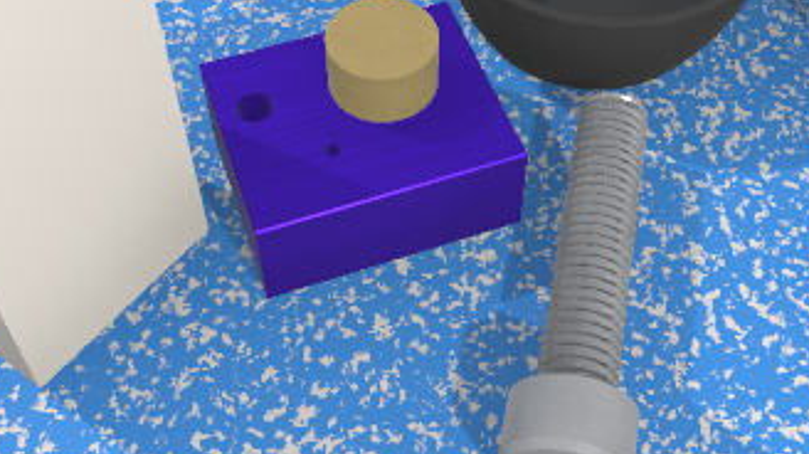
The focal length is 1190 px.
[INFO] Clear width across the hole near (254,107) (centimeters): 1.0 centimetres
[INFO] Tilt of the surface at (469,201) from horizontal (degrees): 90°
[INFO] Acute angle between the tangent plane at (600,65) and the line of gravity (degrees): 19°
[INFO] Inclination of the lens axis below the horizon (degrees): 56°
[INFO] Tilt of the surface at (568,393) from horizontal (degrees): 8°
